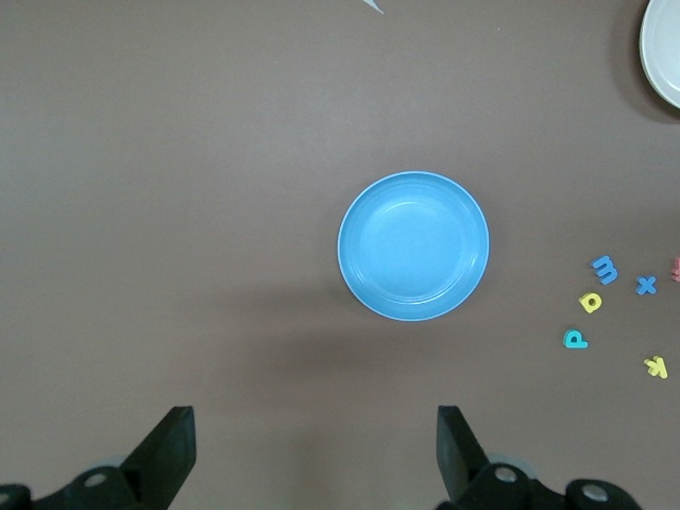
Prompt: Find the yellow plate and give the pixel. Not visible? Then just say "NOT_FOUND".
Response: NOT_FOUND

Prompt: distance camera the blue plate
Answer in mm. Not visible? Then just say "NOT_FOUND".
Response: 553

